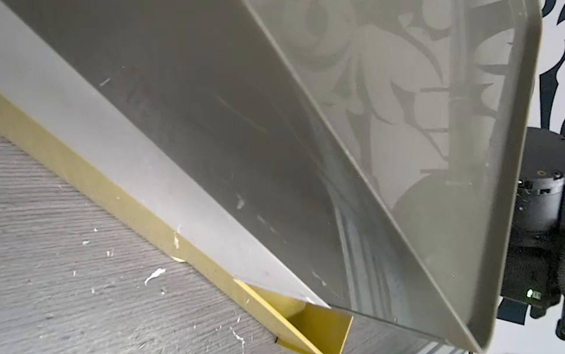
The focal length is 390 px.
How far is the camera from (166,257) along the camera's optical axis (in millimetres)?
291

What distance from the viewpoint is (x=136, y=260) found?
0.275 meters

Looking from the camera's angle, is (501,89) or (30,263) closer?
(501,89)

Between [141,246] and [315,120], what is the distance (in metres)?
0.231

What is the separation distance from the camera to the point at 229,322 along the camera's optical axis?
0.335m

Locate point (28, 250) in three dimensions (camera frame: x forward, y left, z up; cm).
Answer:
(22.9, 14.2, -3.8)

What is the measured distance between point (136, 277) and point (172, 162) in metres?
0.170

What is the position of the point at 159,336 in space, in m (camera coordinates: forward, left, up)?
(0.289, 0.087, -0.106)

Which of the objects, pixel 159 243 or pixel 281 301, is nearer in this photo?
pixel 159 243

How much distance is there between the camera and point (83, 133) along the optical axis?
5.84 inches

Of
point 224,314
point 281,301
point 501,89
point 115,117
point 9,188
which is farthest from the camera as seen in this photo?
point 281,301

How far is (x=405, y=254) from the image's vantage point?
108mm

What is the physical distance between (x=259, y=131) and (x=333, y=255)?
6.0 cm

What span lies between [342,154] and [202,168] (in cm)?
5.6

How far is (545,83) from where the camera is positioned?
0.681 meters

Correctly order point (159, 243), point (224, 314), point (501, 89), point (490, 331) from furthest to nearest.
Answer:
1. point (224, 314)
2. point (159, 243)
3. point (501, 89)
4. point (490, 331)

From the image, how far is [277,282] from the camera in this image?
20.0 centimetres

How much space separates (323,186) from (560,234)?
0.213 meters

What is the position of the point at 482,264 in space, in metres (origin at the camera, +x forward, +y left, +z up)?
(0.167, -0.087, -0.035)

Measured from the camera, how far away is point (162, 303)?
11.43 inches

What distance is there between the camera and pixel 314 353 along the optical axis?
335 mm

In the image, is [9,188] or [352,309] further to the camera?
[9,188]

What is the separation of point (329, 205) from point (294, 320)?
0.309 meters
